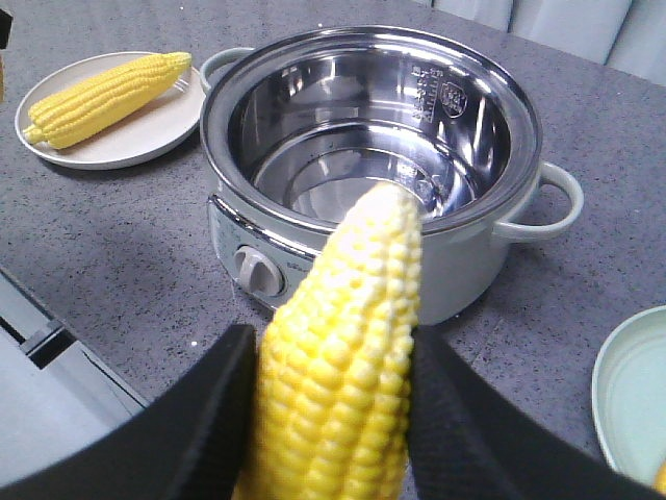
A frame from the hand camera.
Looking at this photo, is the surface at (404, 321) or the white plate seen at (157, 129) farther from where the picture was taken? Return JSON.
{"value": "white plate seen at (157, 129)"}
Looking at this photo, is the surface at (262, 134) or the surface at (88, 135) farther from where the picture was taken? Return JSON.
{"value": "surface at (88, 135)"}
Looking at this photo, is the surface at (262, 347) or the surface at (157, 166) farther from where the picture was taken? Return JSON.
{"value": "surface at (157, 166)"}
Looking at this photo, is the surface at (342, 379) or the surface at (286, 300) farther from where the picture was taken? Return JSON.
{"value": "surface at (286, 300)"}
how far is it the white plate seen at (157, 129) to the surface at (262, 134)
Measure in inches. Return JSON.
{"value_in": 7.3}
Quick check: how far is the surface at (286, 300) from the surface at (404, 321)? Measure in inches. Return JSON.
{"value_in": 9.5}
